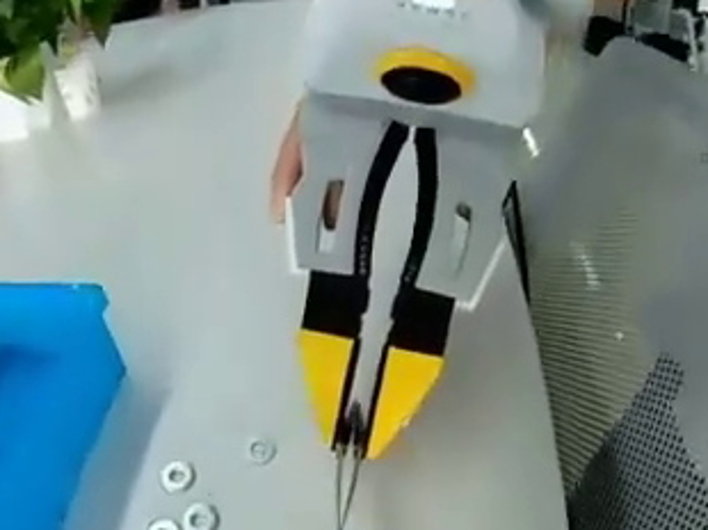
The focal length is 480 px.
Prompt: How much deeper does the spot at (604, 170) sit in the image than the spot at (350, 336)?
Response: 108 mm

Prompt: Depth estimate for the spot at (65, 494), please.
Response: 169 mm

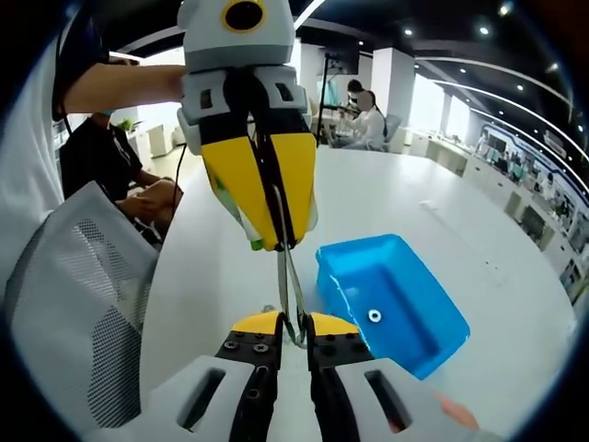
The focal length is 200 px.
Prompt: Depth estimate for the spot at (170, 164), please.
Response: 2641 mm

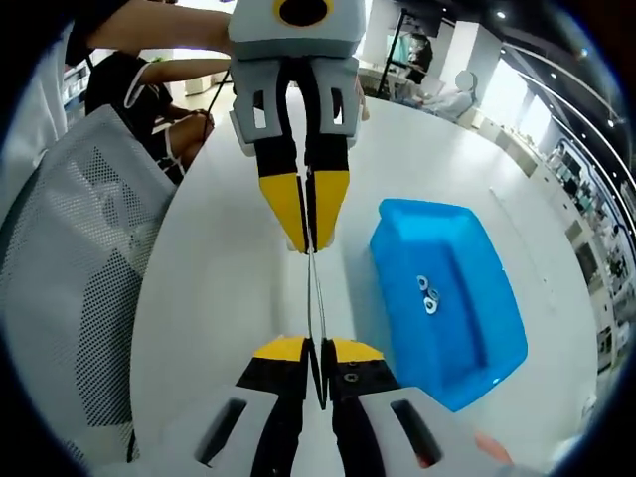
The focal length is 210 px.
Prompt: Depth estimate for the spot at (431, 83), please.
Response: 2122 mm

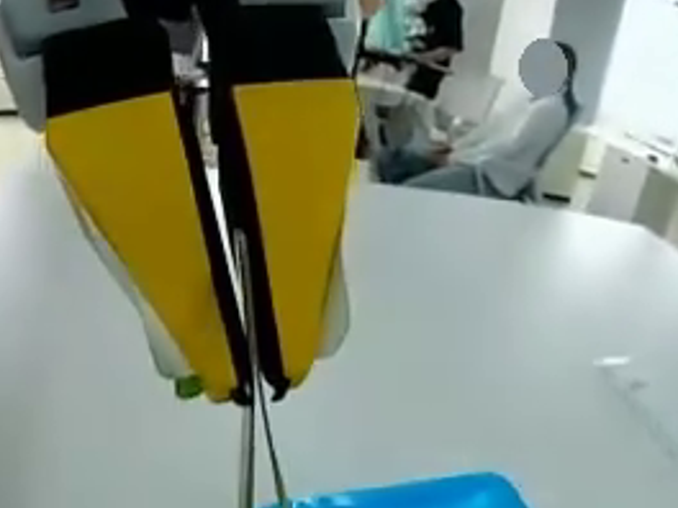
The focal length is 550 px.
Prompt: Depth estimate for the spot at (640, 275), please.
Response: 745 mm

